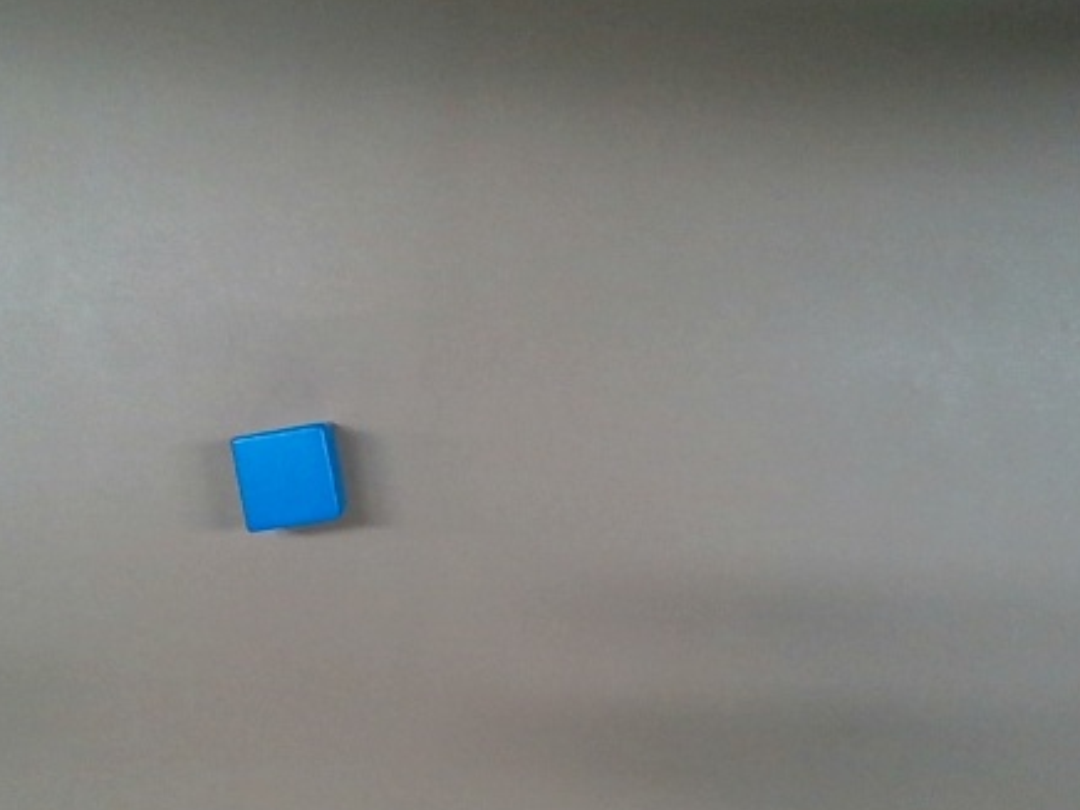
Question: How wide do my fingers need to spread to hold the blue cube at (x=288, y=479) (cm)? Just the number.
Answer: 5.7

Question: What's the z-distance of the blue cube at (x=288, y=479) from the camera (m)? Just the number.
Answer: 0.493

